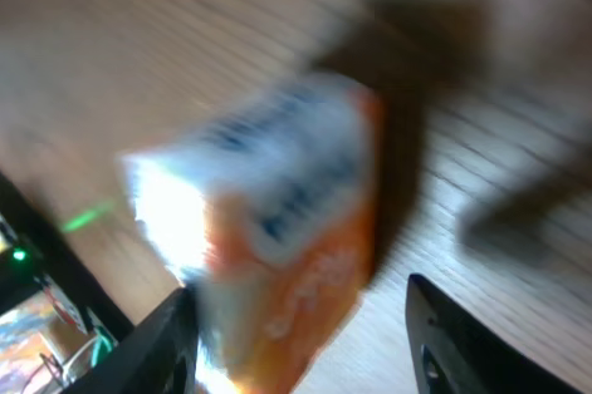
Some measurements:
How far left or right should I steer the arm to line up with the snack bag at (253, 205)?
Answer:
0.007 meters to the left
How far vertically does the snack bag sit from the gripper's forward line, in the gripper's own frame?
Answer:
0.034 meters up
